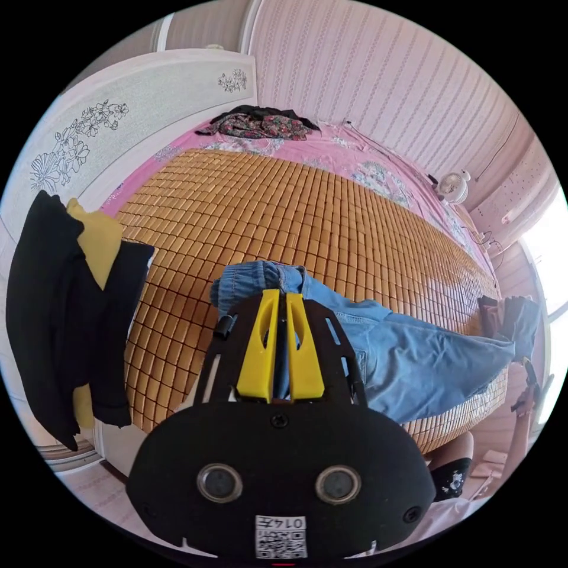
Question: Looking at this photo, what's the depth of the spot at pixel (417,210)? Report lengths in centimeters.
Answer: The spot at pixel (417,210) sits about 63 cm away.

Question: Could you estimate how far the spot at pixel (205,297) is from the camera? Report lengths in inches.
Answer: Roughly 12 in from the viewpoint.

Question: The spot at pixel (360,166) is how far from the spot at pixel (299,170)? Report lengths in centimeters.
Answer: They're about 42 cm apart.

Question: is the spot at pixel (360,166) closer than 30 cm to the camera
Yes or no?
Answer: no

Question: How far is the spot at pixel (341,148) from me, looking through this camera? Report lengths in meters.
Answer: Depth: 0.77 m.

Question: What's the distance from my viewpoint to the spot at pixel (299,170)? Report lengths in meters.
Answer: It's about 0.55 m away.

